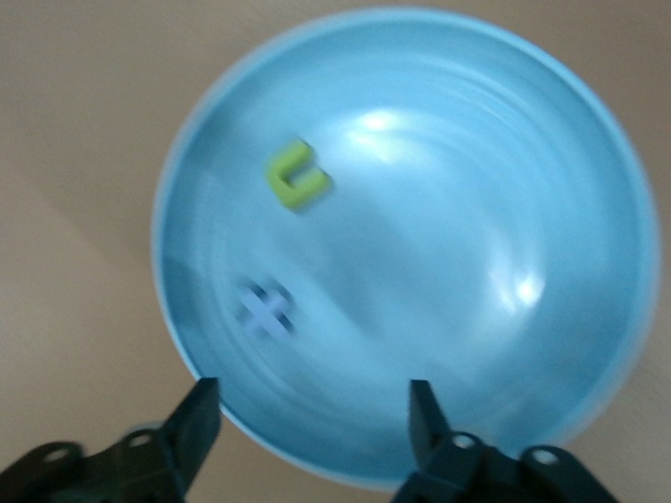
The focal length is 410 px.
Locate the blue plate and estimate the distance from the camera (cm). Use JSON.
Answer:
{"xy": [472, 209], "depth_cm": 17.3}

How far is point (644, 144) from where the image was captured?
162 millimetres

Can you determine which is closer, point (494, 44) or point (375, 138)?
point (494, 44)

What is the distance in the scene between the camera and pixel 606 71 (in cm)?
15.8

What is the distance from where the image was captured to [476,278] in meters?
0.180

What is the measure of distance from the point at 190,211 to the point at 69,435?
17.3 centimetres

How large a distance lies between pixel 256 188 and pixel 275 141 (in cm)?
2.2

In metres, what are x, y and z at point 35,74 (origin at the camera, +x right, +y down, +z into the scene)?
(-0.145, -0.087, 0.193)

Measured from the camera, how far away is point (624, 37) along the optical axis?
15.4cm

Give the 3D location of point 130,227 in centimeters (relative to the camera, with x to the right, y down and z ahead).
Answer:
(-10.5, -1.4, 20.5)

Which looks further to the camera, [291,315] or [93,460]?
[291,315]

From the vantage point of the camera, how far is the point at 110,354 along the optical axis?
8.86 inches

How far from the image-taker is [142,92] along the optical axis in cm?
18.7

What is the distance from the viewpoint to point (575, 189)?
0.517 feet

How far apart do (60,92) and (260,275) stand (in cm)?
13.0

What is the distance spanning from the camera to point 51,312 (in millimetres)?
224

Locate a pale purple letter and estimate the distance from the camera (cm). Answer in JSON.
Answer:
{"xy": [266, 308], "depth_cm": 19.6}

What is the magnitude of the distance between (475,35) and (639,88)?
7.2cm

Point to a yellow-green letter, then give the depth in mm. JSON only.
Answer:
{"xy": [281, 182], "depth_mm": 177}

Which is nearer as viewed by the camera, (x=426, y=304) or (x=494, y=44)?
(x=494, y=44)
